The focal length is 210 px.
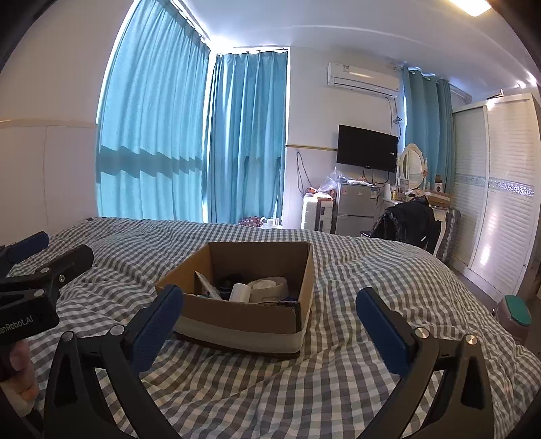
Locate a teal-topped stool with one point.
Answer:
(517, 313)

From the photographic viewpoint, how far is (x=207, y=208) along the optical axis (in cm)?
240.2

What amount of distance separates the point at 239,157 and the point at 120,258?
6.844ft

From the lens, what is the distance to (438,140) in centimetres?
176.5

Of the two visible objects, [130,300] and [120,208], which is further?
[120,208]

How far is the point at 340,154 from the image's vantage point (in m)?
2.021

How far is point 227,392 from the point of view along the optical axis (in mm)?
196

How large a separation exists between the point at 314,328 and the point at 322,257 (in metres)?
0.269

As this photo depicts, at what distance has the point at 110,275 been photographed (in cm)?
35.3

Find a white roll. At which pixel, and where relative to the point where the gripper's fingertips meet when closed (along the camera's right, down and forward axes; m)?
(269, 287), offset (-0.002, 0.073, 0.239)

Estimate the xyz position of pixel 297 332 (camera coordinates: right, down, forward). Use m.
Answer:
(0.033, 0.129, 0.232)

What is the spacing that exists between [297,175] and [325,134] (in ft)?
1.829

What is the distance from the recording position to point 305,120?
2.046 metres

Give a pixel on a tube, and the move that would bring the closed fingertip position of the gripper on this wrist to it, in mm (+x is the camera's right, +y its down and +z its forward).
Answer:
(206, 286), offset (-116, 70, 225)

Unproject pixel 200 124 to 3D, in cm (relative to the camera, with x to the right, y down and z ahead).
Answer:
(-76.9, -113.2, 202.0)

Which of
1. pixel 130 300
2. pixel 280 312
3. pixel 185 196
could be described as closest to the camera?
pixel 280 312

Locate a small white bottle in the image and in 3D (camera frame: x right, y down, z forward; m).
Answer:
(238, 292), at (-0.051, 0.108, 0.330)

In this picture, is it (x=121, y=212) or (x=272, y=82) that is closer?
(x=121, y=212)

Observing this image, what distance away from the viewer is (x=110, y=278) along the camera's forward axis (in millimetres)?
347

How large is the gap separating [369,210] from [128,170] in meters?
2.040

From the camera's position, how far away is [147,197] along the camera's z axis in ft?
4.245
